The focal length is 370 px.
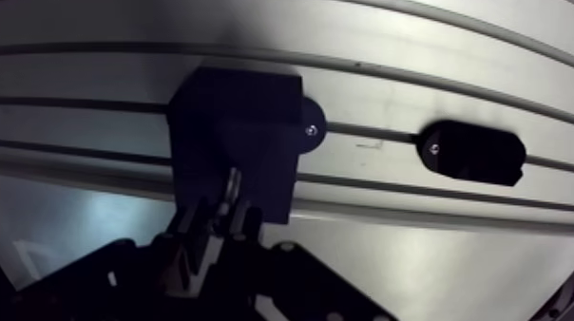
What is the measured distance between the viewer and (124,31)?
230 millimetres

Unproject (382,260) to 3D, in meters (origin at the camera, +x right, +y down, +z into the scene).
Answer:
(0.095, 0.099, 0.343)

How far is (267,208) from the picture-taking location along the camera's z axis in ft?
0.738

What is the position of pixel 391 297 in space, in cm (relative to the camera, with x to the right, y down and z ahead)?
(11.9, 15.5, 38.1)

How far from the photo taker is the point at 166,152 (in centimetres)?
29.0

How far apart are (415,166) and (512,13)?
0.148m

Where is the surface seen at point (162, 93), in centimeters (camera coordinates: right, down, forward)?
(-9.3, -5.1, 25.9)

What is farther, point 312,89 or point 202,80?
point 312,89

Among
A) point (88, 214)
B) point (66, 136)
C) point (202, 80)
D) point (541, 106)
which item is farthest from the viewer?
point (88, 214)

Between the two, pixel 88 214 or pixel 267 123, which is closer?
pixel 267 123

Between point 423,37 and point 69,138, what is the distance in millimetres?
299

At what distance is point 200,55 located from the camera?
0.243m

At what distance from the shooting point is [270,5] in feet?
0.725

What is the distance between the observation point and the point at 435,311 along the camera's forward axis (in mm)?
398

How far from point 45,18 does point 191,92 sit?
148 mm

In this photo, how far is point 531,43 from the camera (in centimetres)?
22.5

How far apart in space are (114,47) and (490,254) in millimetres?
407

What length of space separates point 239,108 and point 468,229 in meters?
0.251

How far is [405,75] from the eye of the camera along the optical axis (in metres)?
0.252

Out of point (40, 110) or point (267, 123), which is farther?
point (40, 110)

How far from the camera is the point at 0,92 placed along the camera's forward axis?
255 millimetres

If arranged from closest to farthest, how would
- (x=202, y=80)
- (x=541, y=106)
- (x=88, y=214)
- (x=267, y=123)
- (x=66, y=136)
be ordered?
1. (x=267, y=123)
2. (x=202, y=80)
3. (x=541, y=106)
4. (x=66, y=136)
5. (x=88, y=214)

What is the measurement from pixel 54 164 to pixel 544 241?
52.2 cm
